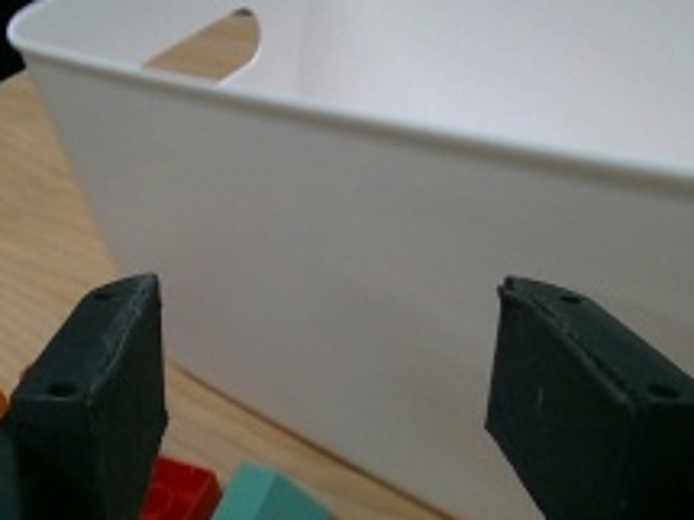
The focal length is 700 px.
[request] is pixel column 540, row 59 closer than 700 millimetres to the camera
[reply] yes
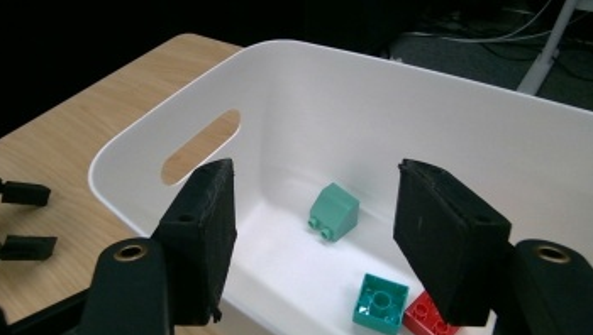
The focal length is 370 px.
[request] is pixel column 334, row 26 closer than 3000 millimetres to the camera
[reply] yes
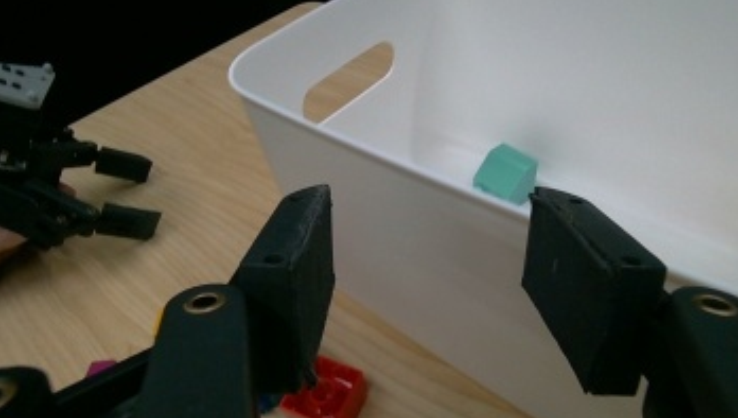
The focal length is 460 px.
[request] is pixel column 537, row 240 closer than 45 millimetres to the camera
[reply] no
